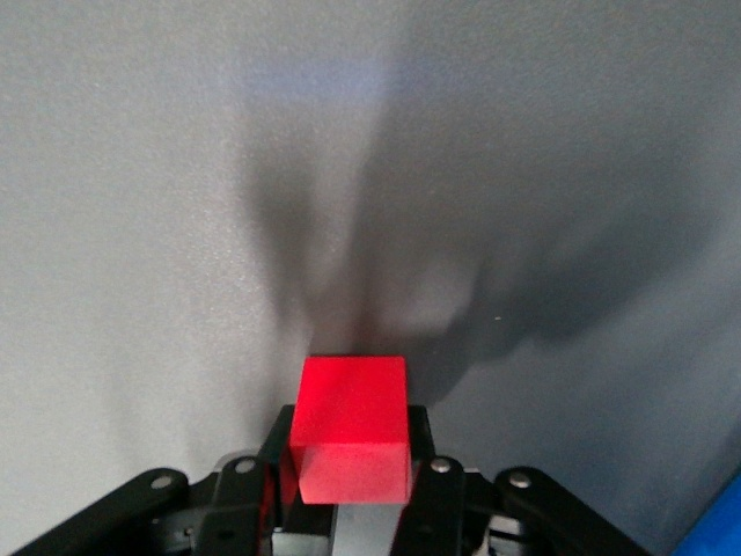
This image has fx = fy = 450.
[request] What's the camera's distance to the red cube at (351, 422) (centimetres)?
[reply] 13.4 centimetres
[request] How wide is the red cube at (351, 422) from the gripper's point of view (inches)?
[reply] 1.4 inches
